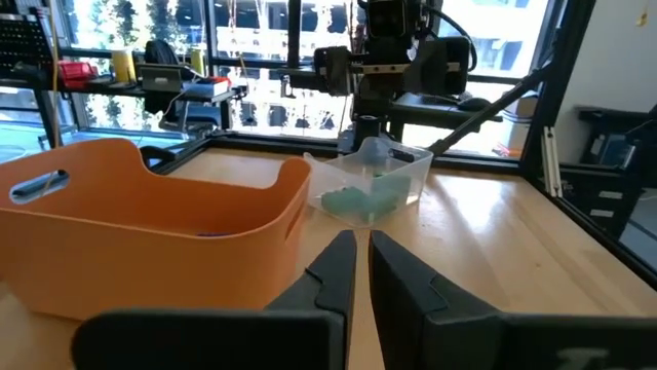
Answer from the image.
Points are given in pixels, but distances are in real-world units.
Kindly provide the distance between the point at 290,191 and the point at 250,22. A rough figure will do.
About 326 centimeters apart.
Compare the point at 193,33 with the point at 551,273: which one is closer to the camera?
It's the point at 551,273.
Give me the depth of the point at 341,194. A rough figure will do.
Approximately 49 centimeters.
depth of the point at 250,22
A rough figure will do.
Looks like 314 centimeters.
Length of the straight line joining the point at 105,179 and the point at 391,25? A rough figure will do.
About 40 centimeters, straight-line.
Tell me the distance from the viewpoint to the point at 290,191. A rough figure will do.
38 centimeters or so.
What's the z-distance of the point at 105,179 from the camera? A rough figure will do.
Somewhere near 39 centimeters.
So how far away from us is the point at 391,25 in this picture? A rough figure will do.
Close to 42 centimeters.
